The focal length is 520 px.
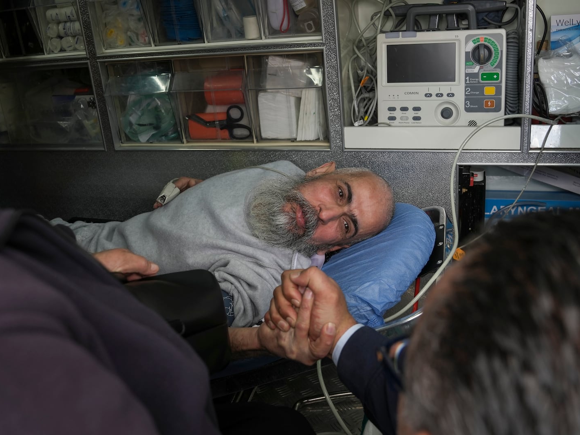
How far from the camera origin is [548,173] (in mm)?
2031

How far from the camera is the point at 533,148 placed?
1806 mm

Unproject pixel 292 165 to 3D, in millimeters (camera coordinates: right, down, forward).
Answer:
(11, -202, 2040)

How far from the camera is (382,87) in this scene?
1907 mm

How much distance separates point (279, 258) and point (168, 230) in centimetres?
39

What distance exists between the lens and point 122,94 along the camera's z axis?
7.47 ft

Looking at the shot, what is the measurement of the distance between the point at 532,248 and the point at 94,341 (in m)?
0.42

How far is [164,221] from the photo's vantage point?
5.94 ft

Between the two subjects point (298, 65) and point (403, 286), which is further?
point (298, 65)

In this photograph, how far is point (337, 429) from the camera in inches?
70.8

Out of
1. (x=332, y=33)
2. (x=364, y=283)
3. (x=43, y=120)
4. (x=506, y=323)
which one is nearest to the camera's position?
(x=506, y=323)

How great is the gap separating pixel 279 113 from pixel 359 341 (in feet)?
4.24

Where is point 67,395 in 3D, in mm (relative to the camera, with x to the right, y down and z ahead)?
(-189, 151, 439)

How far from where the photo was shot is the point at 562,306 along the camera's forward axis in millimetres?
438

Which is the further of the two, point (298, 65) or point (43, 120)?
point (43, 120)

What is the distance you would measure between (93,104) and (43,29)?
14.9 inches

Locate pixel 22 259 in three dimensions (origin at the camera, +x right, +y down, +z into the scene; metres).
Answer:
(-0.26, 0.04, 0.51)

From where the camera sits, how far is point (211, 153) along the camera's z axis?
7.28 feet

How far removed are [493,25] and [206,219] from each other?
1.27 metres

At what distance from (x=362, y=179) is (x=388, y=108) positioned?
29cm

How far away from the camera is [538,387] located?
0.44 meters

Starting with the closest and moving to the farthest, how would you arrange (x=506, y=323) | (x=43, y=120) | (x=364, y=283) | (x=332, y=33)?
(x=506, y=323) → (x=364, y=283) → (x=332, y=33) → (x=43, y=120)
